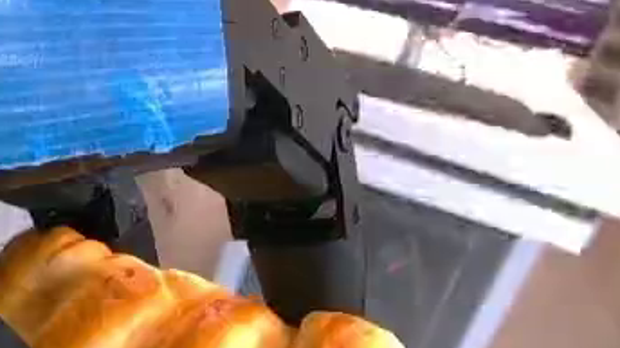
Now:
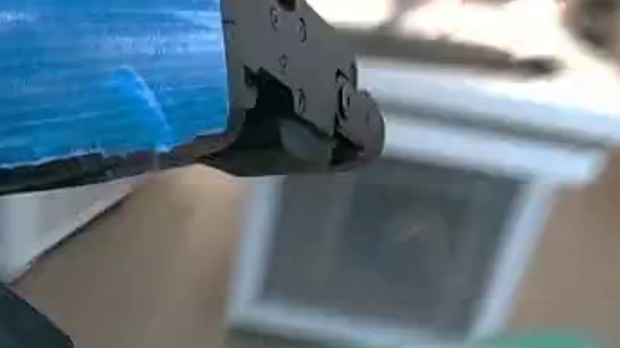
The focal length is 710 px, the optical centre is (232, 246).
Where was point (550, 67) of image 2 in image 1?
[555, 125]
